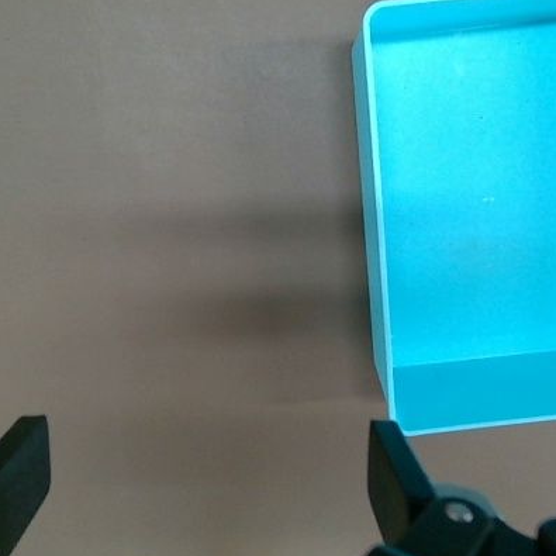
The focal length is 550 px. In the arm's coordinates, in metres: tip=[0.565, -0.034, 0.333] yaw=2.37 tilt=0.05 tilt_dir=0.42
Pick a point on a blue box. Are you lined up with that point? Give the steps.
Blue box: at (525, 114)
Spot straight below the gripper: (240, 243)
Gap right in the picture: about 0.248 m
Gap up in the picture: about 0.111 m
Picture right, in the arm's axes = (cos(yaw), sin(yaw)) = (cos(2.37), sin(2.37)) = (-0.717, 0.697)
Picture up, in the arm's axes = (-sin(yaw), cos(yaw)) = (-0.697, -0.717)
Move = gap right * picture right + gap up * picture up = 0.248 * (-0.717, 0.697) + 0.111 * (-0.697, -0.717) = (-0.255, 0.093) m
New position = tip + move = (0.565, -0.034) + (-0.255, 0.093) = (0.310, 0.059) m
Length of the move = sqrt((-0.255)^2 + 0.093^2) = 0.271 m
Lined up (within 0.02 m)? 0.271 >= 0.02, so no
